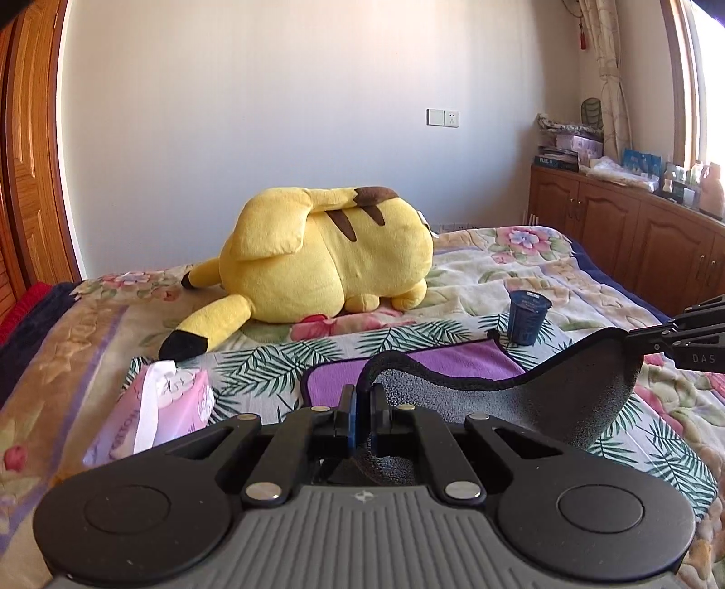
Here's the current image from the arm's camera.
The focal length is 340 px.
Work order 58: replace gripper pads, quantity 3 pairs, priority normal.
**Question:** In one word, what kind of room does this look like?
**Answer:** Bedroom

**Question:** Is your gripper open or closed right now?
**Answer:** It's open.

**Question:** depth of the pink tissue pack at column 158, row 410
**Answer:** 26.4 centimeters.

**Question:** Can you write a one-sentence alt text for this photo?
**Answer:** A robot gripper faces a yellow plush toy, a dark blue cup and a pink tissue pack on floral and leaf-patterned fabric.

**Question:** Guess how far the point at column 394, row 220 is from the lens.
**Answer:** 56.9 centimeters.

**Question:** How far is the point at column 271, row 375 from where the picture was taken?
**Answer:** 41.1 centimeters.

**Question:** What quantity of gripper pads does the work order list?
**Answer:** 3 pairs

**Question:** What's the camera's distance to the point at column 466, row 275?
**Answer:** 75.6 centimeters.

